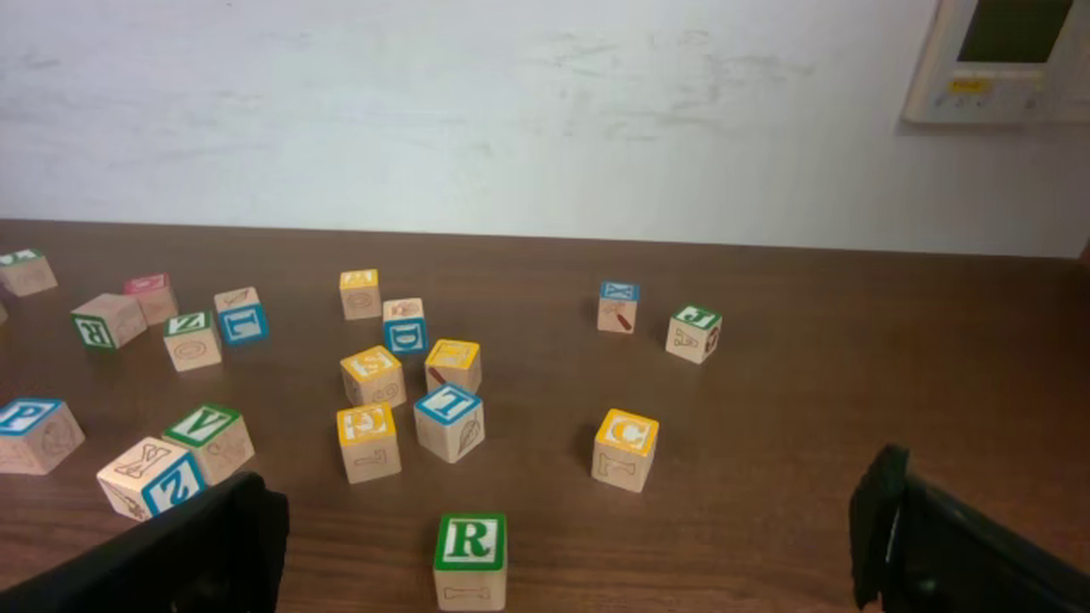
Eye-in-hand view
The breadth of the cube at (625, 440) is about 1.3 in.
